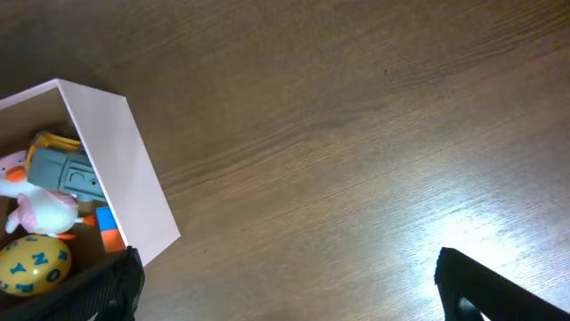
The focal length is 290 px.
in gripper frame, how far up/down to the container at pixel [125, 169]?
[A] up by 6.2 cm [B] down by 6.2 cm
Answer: [B] down by 6.2 cm
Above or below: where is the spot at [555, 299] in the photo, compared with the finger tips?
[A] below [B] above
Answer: [A] below
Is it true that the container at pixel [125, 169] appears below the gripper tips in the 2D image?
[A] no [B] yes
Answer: [A] no
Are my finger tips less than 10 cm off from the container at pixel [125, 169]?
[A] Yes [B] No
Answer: [B] No
